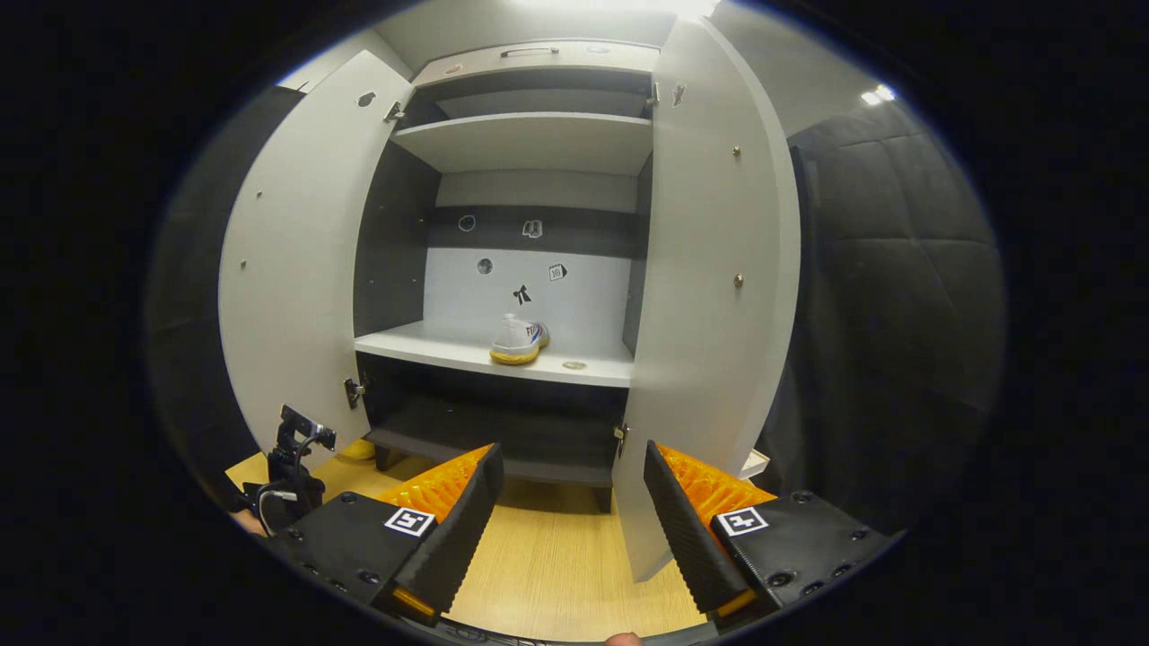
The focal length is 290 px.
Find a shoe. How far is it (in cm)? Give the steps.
Location: (524, 337)
Edges: (497, 335), (539, 349)
Size in pixels = √((539 − 497)² + (349 − 335)²) = 44 px
Actual size ≈ 6.6 cm
Distance = focal length × actual size ÷ size in pixels = 290 × 6.6 ÷ 44 = 43.5 cm
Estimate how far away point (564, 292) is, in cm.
64.5
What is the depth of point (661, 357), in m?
0.272
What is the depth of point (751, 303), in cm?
13.0
